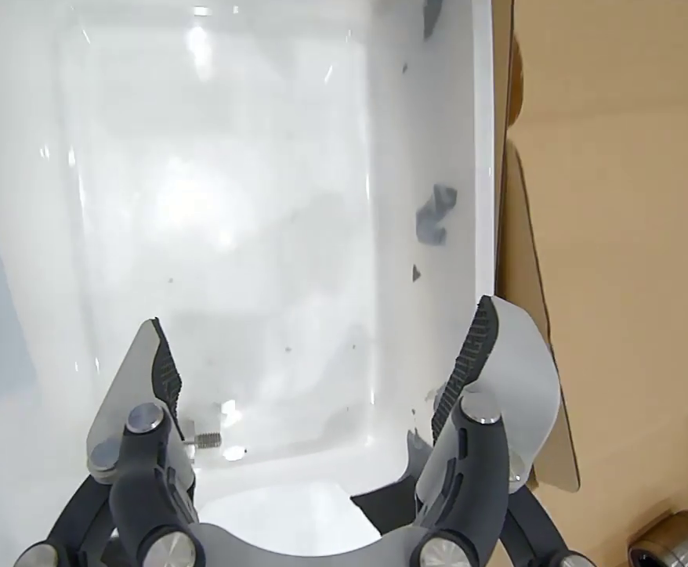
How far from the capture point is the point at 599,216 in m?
0.236

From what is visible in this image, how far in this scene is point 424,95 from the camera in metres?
0.193

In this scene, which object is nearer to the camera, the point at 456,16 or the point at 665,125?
the point at 456,16

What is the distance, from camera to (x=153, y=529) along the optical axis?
0.059 m

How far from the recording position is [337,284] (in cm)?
23.6

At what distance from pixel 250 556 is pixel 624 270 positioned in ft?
0.877

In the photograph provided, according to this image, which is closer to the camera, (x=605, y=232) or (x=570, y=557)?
(x=570, y=557)

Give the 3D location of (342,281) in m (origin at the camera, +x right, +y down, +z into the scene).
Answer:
(-0.006, 0.001, 0.237)

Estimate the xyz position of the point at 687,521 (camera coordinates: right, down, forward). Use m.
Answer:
(0.317, 0.218, 0.328)

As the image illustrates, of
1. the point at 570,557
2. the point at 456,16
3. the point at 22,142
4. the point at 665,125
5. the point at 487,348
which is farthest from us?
the point at 665,125

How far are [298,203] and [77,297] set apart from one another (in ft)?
0.431

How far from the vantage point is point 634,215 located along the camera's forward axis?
244 mm

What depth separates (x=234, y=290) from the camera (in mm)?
219

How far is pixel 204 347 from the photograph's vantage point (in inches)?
8.48

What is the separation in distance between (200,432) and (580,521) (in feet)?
1.077

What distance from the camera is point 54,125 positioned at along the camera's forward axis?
7.46 inches

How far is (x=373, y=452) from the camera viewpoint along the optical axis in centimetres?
24.8

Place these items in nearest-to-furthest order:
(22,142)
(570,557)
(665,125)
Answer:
(570,557), (22,142), (665,125)

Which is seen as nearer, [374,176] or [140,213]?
[140,213]

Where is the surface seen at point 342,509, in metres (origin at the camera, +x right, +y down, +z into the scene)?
(-0.004, 0.153, 0.242)

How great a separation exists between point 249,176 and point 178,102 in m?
0.053

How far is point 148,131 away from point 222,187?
0.047m

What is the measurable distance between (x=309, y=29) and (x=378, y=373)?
213mm
